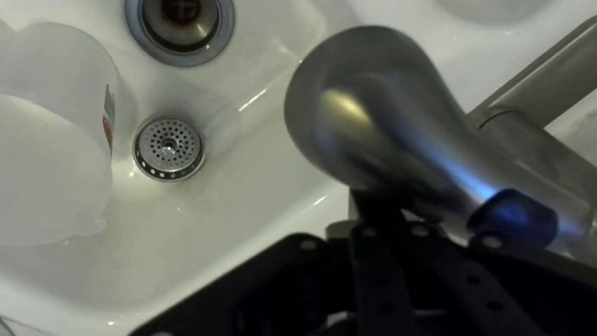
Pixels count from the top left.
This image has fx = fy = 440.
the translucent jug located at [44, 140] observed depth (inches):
13.7
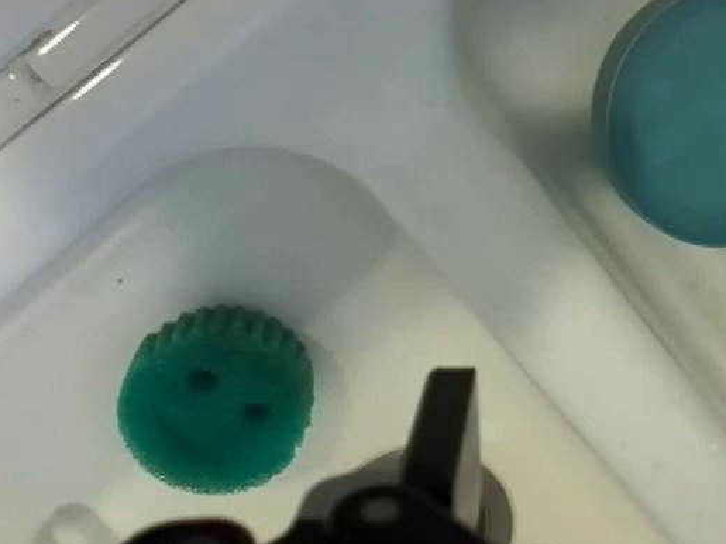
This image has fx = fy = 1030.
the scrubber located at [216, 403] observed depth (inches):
22.6
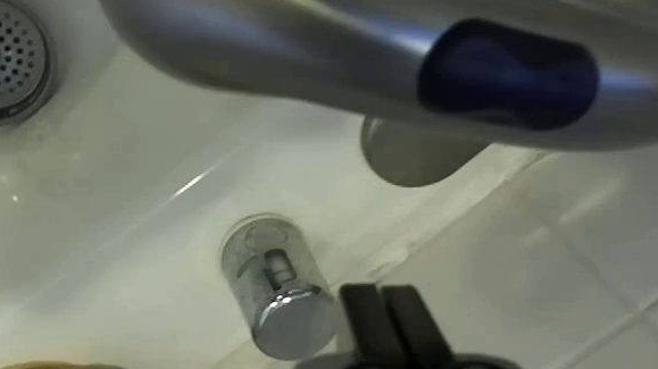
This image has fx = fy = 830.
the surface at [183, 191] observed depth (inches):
15.7
